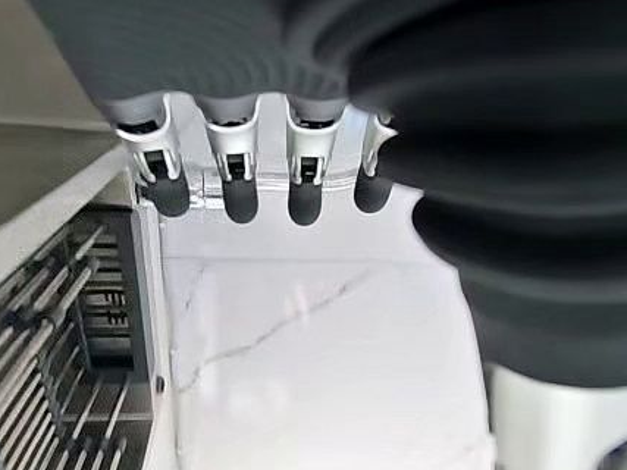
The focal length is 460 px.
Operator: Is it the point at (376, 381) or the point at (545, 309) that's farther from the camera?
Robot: The point at (376, 381).
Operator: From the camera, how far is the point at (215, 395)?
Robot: Around 72.2 cm.
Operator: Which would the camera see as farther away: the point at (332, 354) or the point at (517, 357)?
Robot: The point at (332, 354).
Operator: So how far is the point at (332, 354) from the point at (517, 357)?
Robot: Around 69.1 cm.
